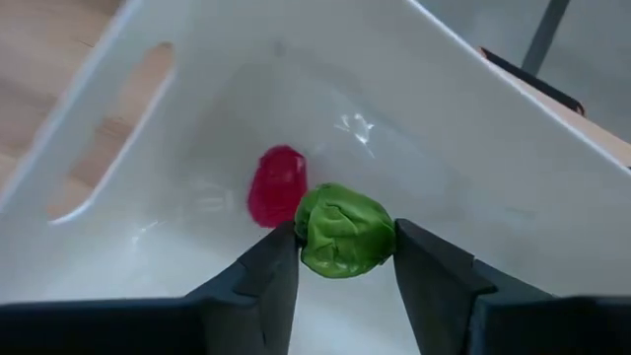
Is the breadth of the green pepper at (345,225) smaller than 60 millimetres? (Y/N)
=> Y
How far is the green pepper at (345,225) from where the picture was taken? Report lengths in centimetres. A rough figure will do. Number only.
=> 9
